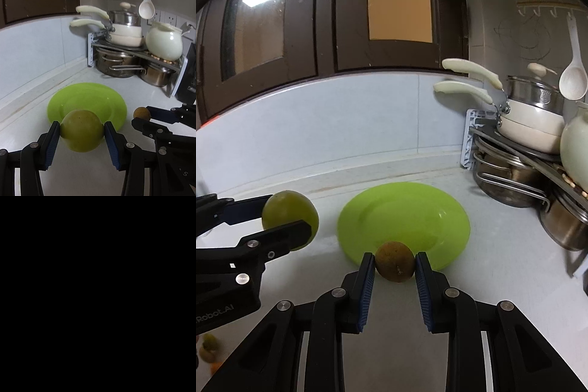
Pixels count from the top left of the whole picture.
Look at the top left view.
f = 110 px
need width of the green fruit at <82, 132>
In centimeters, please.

3.9

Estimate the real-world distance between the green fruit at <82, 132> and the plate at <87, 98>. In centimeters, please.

26.1

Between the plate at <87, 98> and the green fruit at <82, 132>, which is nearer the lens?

green fruit

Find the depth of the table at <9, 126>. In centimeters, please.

27.6

